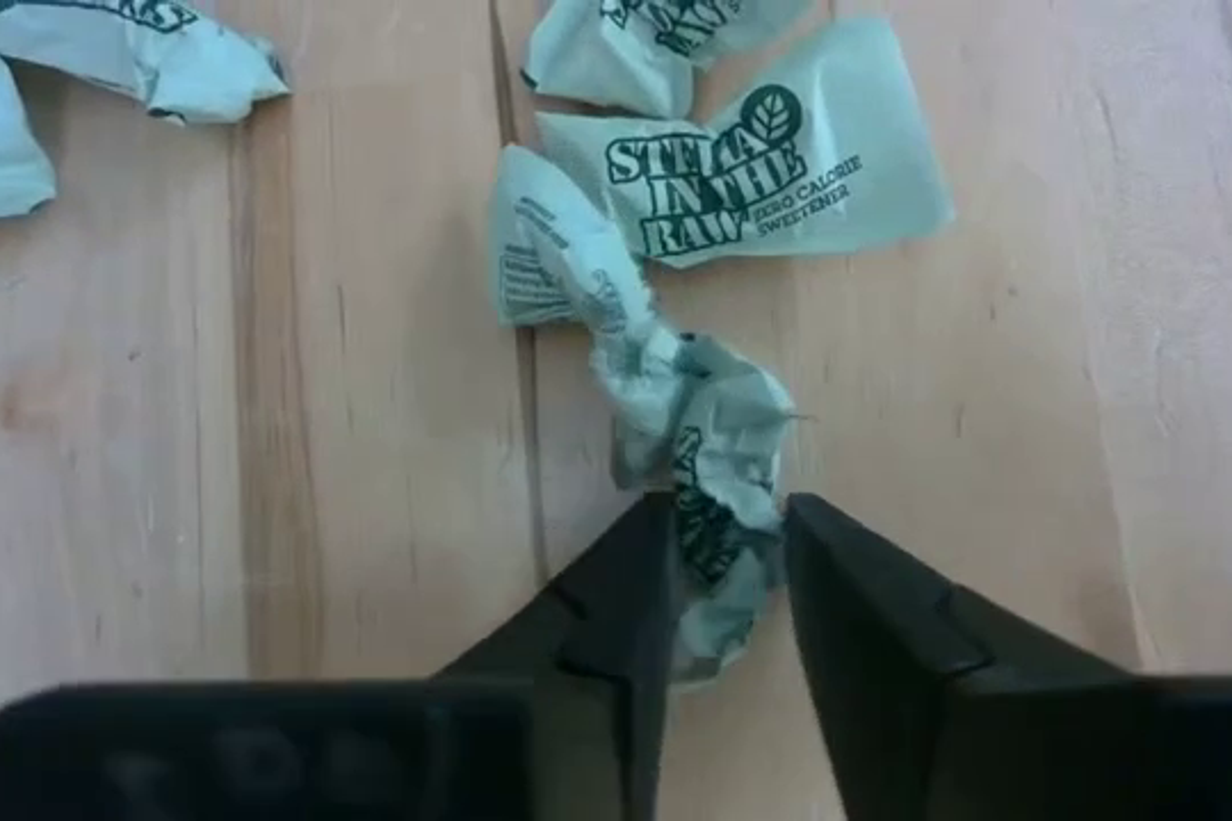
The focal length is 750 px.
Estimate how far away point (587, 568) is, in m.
0.080
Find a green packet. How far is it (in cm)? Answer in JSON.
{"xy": [804, 179], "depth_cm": 10.4}
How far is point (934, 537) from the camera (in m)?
0.110
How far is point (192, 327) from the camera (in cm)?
11.3
